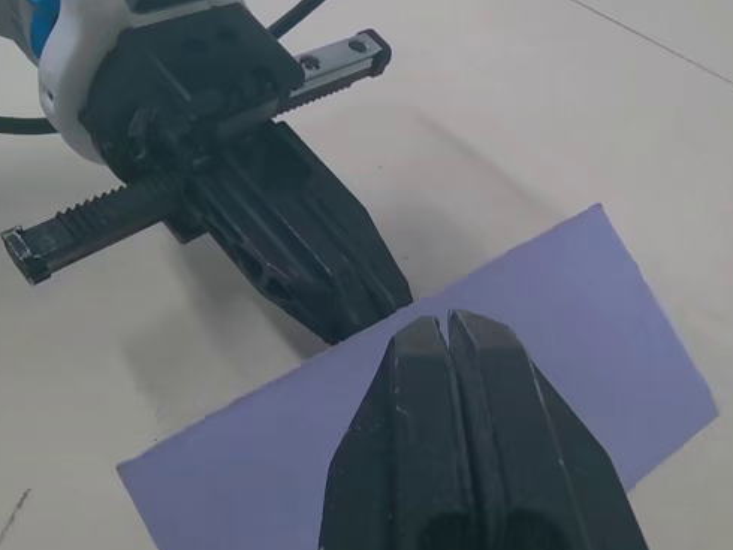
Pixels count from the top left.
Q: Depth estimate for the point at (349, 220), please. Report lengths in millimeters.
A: 152
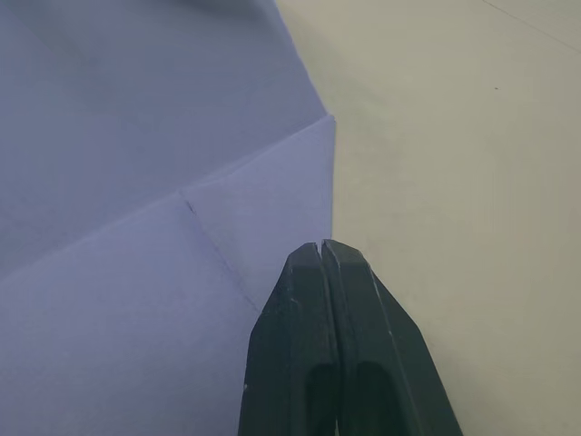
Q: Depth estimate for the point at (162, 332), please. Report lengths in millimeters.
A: 90
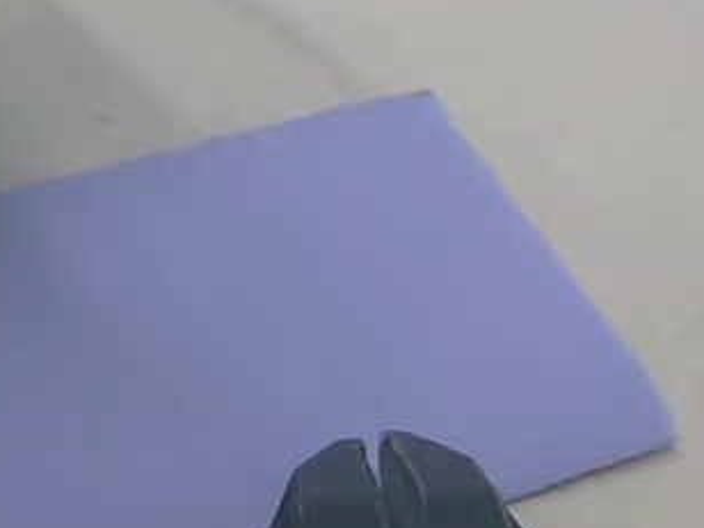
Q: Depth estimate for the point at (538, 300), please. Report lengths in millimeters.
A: 123
